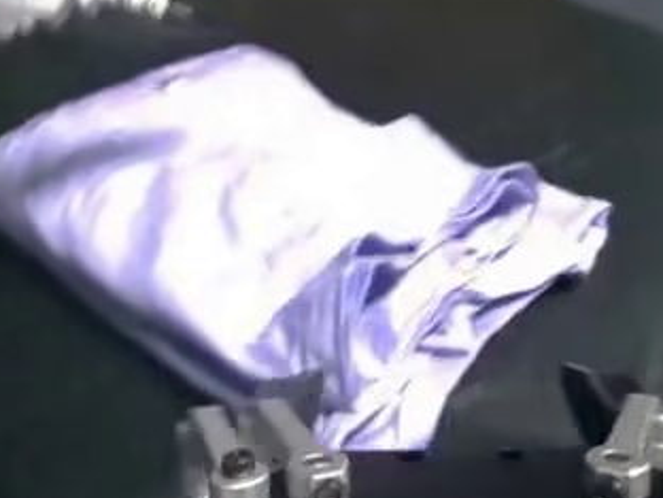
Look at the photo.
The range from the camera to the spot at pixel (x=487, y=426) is 306 mm.
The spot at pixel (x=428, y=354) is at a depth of 325 mm.
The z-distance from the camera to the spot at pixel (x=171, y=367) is 337 mm.
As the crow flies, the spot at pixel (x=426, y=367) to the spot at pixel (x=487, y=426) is 38 mm.
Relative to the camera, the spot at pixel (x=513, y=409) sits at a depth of 315 mm.
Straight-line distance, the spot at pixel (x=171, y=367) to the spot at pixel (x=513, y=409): 159 mm.
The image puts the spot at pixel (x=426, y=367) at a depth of 320 mm.
